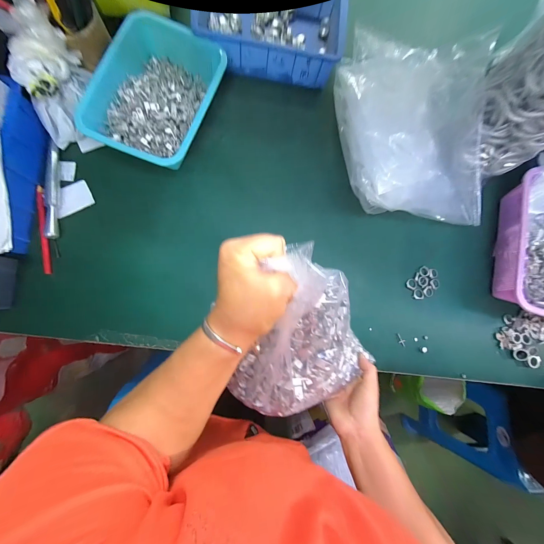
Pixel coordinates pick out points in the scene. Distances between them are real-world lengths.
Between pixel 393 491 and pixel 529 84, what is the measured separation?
0.632m

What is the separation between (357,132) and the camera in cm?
47.6

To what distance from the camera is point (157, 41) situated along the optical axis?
0.471 metres

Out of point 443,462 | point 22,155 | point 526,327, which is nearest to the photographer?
point 22,155

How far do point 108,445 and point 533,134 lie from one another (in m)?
0.748

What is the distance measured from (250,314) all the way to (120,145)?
1.391ft

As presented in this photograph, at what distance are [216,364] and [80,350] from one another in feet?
2.950

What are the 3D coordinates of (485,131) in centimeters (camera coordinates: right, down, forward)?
(41.8, -27.6, 46.8)

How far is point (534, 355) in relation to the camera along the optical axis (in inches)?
19.68

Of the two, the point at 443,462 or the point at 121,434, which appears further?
the point at 443,462

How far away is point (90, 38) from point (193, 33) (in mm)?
176

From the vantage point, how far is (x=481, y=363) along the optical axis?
19.84 inches

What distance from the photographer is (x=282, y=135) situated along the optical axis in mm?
545

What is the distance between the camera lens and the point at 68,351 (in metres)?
0.766

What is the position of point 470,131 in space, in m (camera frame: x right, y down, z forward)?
(0.401, -0.283, 0.482)

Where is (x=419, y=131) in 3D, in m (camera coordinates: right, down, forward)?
(0.320, -0.304, 0.518)

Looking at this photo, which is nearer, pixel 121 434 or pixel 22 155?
pixel 121 434

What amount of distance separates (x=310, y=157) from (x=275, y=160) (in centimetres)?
8.0

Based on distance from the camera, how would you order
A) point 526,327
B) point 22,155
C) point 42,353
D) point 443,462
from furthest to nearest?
point 443,462 → point 42,353 → point 526,327 → point 22,155

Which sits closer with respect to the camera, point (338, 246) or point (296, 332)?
point (296, 332)

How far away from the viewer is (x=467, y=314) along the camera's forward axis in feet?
1.698

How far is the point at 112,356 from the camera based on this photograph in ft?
3.181

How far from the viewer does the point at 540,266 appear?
1.692 ft
